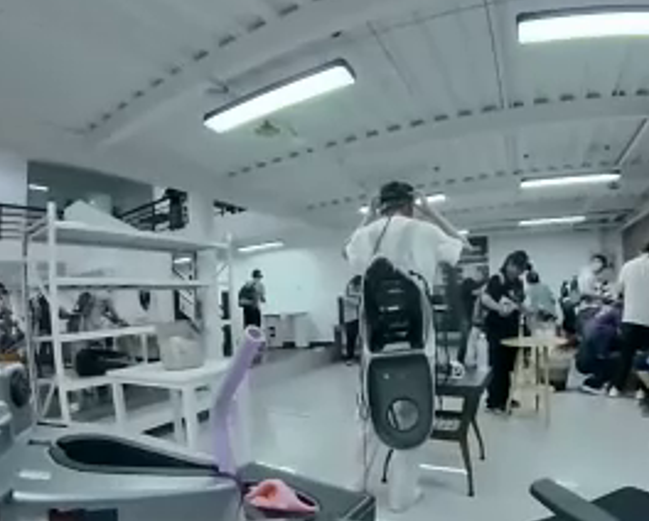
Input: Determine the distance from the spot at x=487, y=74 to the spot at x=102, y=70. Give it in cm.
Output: 290.4 cm.
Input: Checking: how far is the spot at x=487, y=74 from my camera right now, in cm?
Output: 282.8 cm.
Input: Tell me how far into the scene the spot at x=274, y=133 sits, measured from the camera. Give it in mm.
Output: 3093 mm.
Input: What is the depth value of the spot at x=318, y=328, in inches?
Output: 200.6 in.
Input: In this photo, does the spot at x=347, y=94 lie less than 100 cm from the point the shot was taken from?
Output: No.
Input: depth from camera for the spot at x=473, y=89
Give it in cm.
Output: 304.5 cm.
